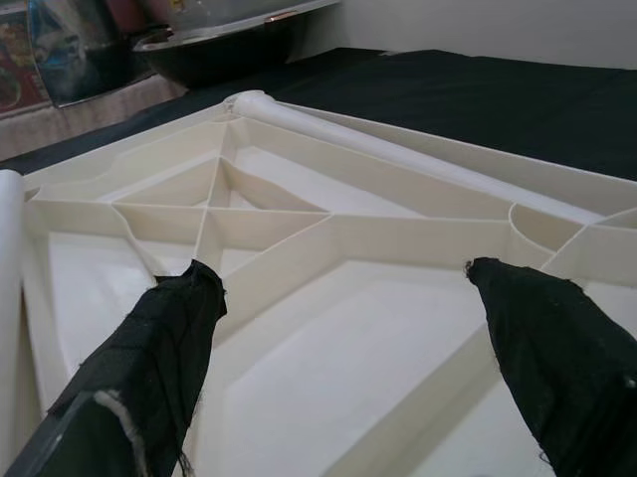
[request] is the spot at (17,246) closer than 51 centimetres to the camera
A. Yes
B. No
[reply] A.
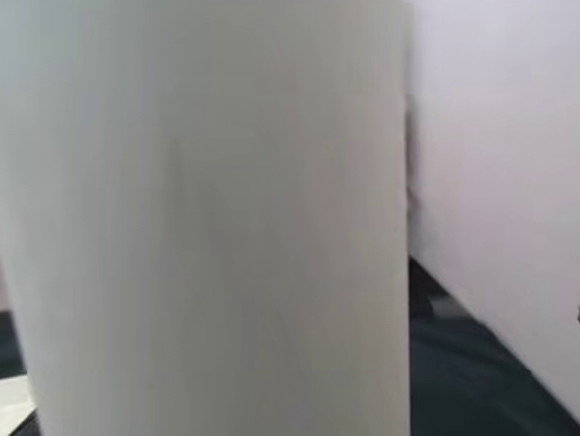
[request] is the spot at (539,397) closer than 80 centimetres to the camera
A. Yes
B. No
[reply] A.
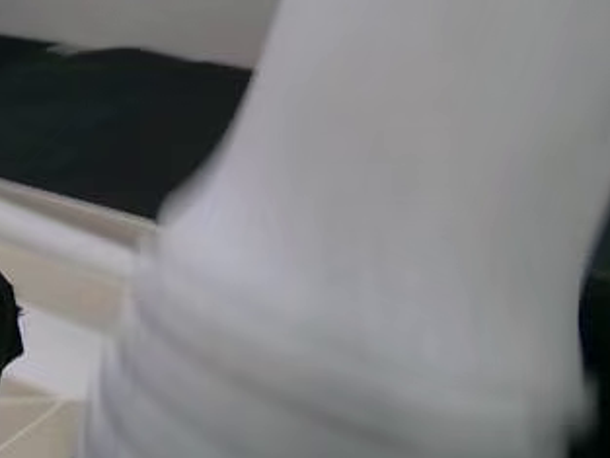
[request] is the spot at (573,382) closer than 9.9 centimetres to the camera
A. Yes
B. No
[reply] A.
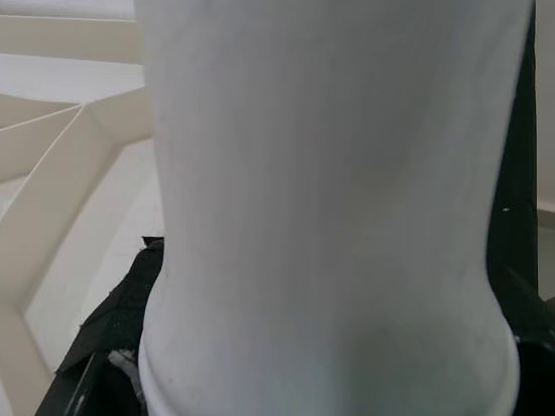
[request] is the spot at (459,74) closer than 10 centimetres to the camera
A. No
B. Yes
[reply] B.
